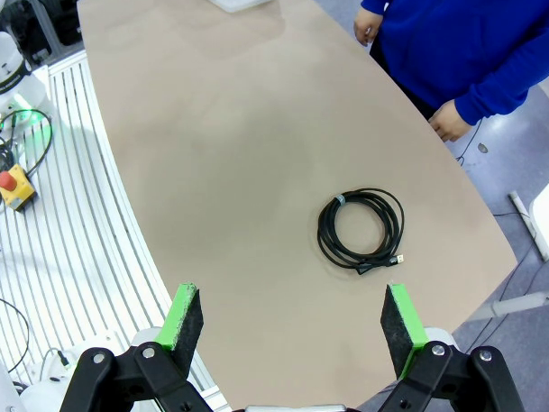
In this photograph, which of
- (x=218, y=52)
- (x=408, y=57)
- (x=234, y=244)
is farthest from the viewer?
(x=408, y=57)

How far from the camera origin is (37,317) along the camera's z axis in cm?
53.2

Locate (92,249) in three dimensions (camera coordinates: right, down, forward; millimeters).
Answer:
(-383, 89, 607)

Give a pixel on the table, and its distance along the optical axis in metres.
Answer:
[324,233], 0.507 metres

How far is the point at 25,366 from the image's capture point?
484 millimetres

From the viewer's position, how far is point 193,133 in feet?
1.841

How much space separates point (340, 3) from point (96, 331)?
270.0 centimetres

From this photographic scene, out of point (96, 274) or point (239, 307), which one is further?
point (96, 274)

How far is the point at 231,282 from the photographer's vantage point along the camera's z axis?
0.470 m

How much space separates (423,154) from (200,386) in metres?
0.618

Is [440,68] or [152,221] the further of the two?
[440,68]

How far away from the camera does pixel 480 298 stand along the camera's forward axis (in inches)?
19.50

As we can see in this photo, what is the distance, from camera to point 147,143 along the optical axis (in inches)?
21.46

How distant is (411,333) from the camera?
0.327ft

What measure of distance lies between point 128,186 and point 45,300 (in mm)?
337

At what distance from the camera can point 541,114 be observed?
205.6 cm

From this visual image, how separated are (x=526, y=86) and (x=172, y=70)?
29.85 inches

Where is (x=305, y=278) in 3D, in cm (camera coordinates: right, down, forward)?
(4.6, 10.9, 48.4)
